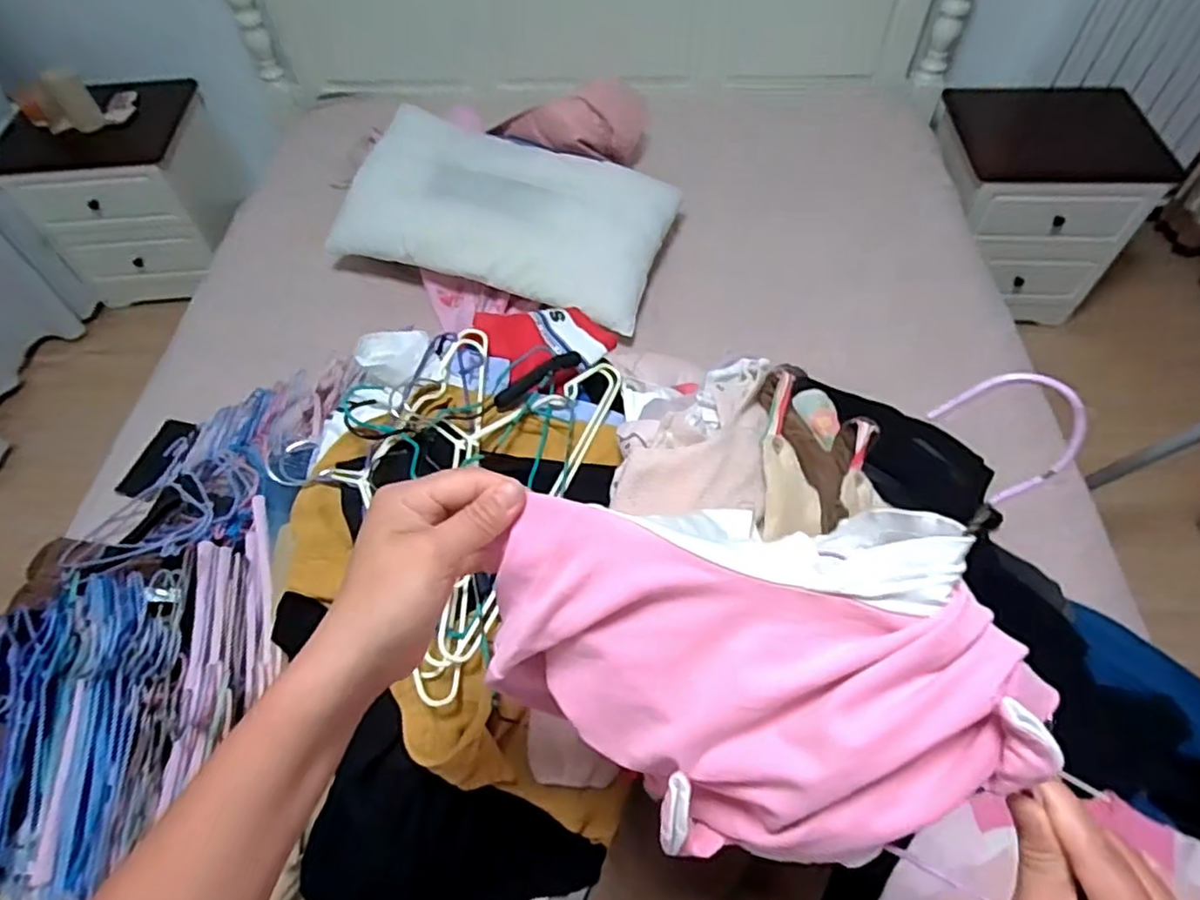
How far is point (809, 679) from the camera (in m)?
0.261
